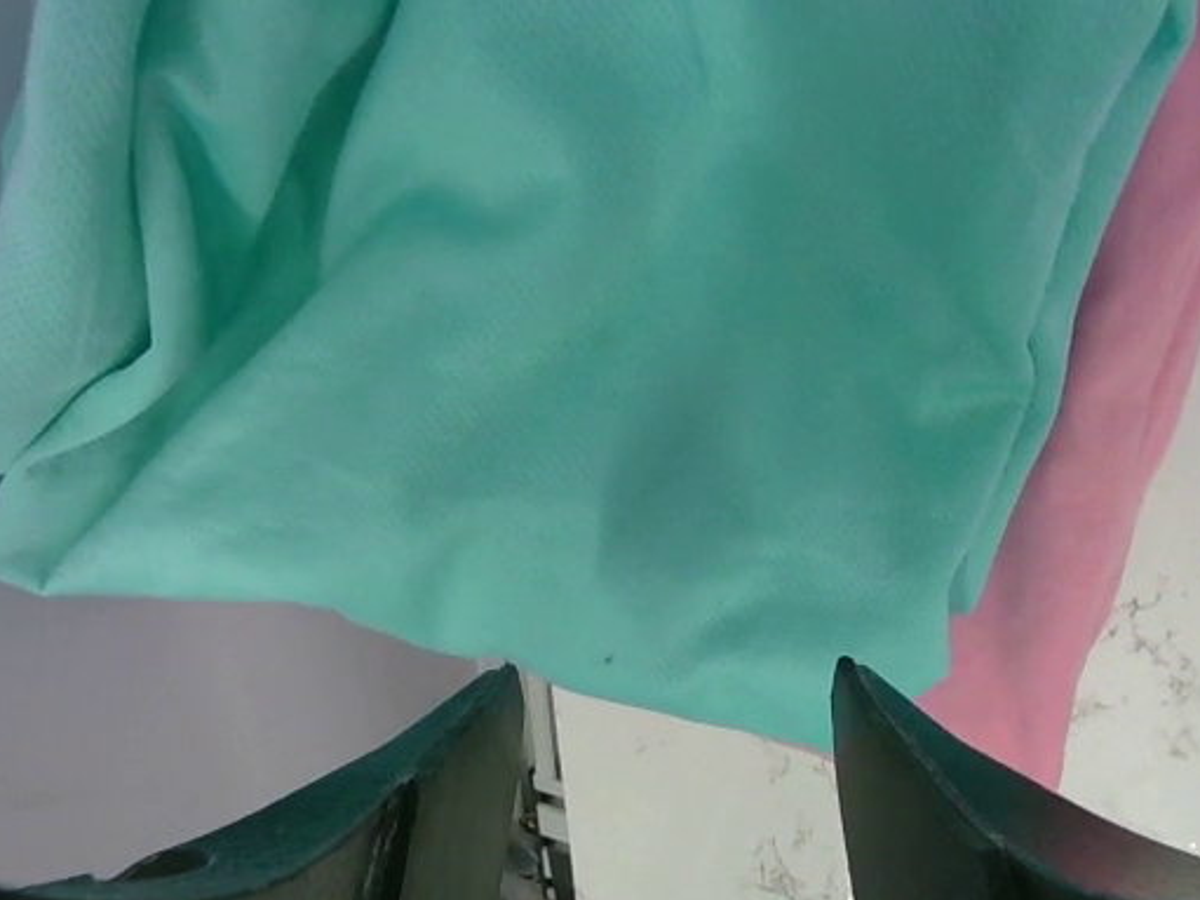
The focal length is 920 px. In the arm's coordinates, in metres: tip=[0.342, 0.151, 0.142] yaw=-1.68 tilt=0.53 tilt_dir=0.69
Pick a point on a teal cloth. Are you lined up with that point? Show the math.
Teal cloth: at (604, 341)
Where the gripper would land: (742, 583)
Offset right in the image ≈ -0.026 m
Offset up in the image ≈ 0.044 m
Image right, in the arm's axes = (cos(yaw), sin(yaw)) = (cos(-1.68), sin(-1.68)) = (-0.109, -0.994)
Image up, in the arm's axes = (-sin(yaw), cos(yaw)) = (0.994, -0.109)
Move = offset right · image right + offset up · image up = -0.026 · (-0.109, -0.994) + 0.044 · (0.994, -0.109) = (0.047, 0.021) m
New position = tip + move = (0.342, 0.151) + (0.047, 0.021) = (0.389, 0.172) m
Distance to move = √(0.047² + 0.021²) = 0.051 m
Lined up (within 0.02 m)? 0.051 ≥ 0.02, so no
